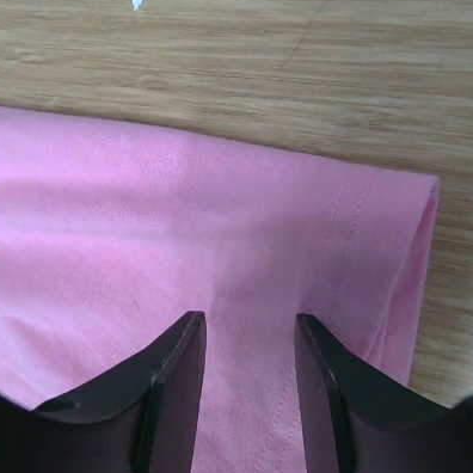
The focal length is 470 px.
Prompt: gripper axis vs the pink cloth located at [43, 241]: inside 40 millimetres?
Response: No

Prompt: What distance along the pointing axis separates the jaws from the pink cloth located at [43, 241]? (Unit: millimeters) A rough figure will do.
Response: Approximately 42 millimetres

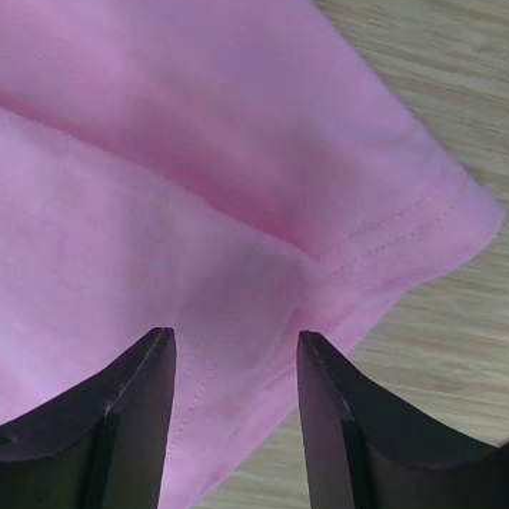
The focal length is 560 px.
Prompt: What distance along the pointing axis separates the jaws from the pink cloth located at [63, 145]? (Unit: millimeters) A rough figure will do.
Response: Approximately 36 millimetres

